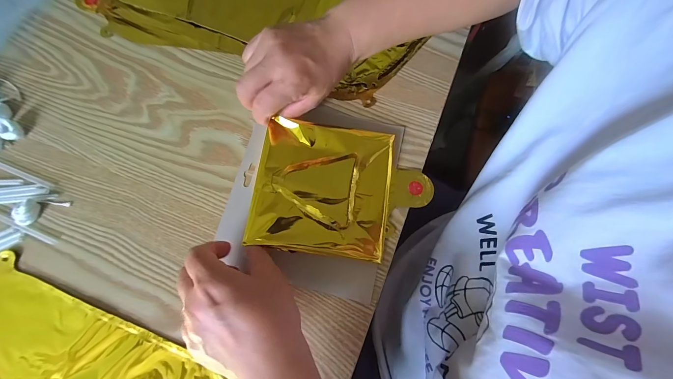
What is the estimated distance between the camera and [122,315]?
265 millimetres

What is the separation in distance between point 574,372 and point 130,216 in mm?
370

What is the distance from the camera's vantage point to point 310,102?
0.288 metres

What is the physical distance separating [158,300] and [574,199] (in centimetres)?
35.2

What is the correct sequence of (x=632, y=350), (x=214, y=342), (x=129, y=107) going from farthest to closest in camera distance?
(x=129, y=107) > (x=214, y=342) > (x=632, y=350)

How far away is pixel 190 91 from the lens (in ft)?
1.090

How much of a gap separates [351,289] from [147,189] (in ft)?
0.766

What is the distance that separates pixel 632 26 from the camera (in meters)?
0.194

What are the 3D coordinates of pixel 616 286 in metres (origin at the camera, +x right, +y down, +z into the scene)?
(0.166, 0.058, 0.170)

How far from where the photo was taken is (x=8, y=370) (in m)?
0.247

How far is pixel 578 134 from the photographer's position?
242mm

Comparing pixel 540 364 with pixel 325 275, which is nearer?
pixel 540 364

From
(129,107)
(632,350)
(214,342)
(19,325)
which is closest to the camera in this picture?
(632,350)

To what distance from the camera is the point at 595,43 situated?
21.5 cm

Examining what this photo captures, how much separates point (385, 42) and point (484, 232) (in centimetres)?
22.8

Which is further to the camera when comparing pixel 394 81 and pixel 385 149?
pixel 394 81

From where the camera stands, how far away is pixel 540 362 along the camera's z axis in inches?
6.43

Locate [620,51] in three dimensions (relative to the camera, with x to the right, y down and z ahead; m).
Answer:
(0.204, -0.099, 0.205)

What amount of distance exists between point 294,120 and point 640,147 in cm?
26.3

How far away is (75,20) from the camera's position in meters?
0.351

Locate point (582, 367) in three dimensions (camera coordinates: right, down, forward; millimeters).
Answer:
(128, 92, 148)

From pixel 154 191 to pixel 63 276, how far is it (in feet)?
0.359

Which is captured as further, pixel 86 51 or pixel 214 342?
pixel 86 51
